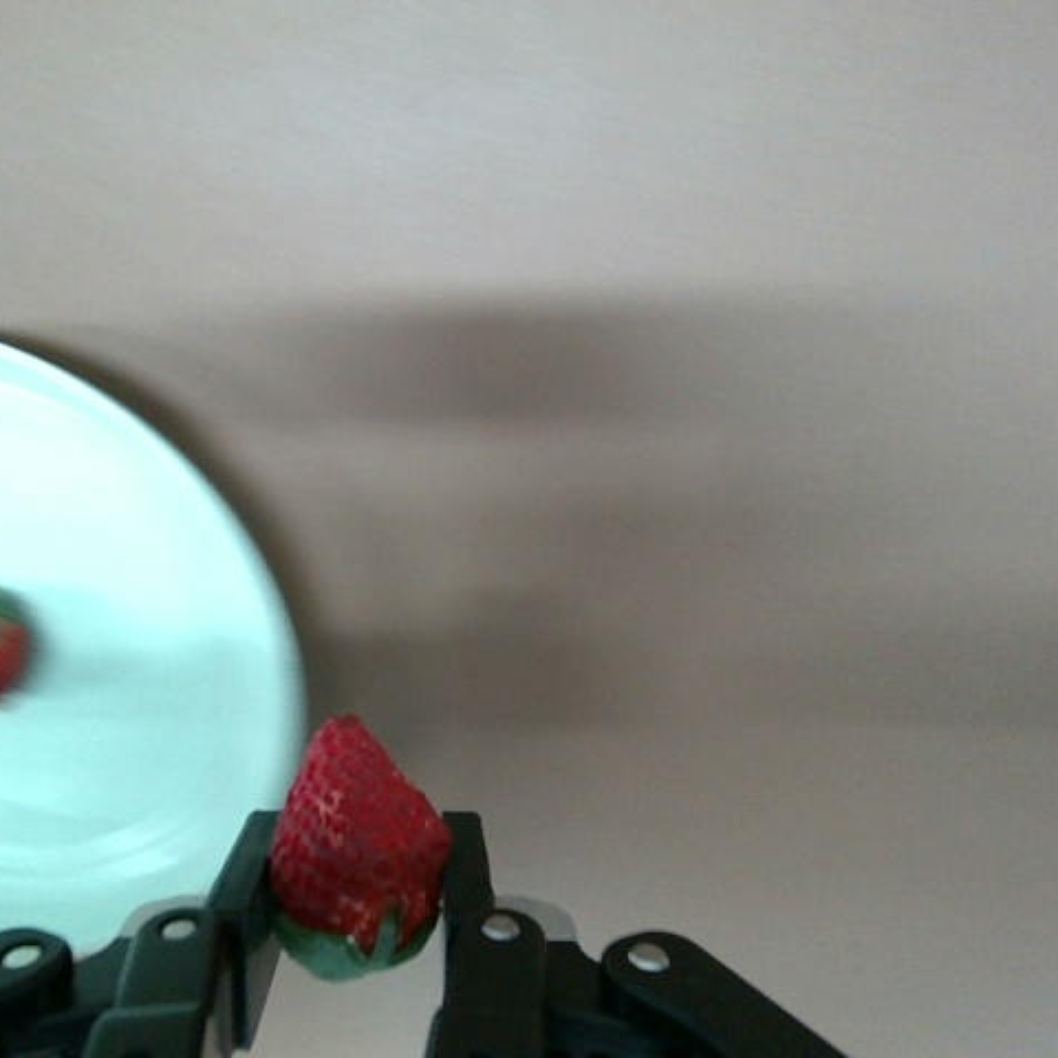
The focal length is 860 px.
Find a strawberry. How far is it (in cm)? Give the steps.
Location: (360, 847)
Opposite edges: (330, 976), (386, 752)
Span in pixels = √((386 − 330)² + (976 − 752)²) = 231 px
True span ≈ 3.4 cm
Distance = focal length × true span / span in pixels = 860 × 3.4 / 231 = 12.7 cm
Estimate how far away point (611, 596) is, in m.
0.241
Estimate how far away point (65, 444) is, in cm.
23.4
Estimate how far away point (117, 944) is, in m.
0.123
